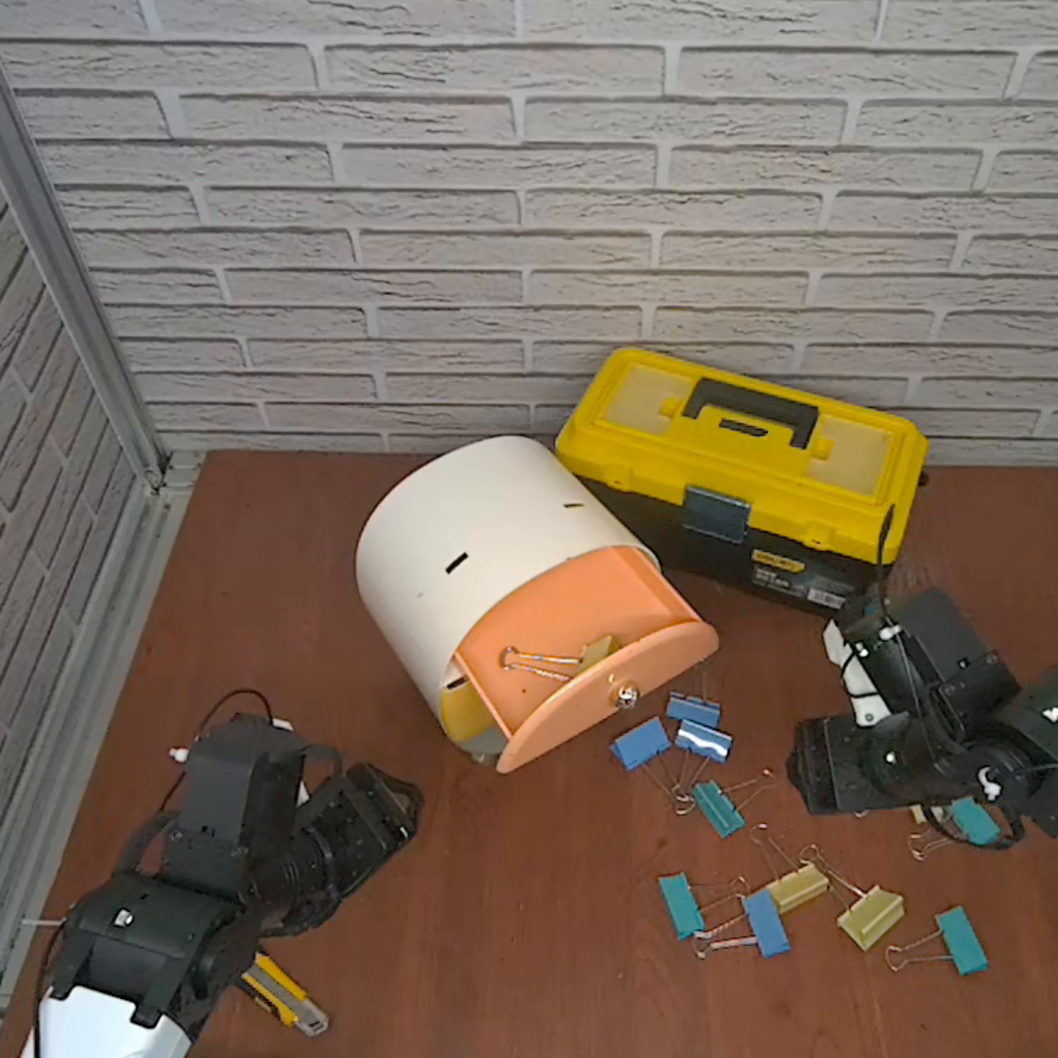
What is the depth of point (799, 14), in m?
0.866
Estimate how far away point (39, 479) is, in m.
1.022
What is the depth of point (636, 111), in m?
0.937
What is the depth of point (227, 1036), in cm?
82.7
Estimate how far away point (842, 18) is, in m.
0.870
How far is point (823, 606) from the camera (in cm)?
106.1
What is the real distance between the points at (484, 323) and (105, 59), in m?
0.425
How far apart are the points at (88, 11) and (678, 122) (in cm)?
52.0
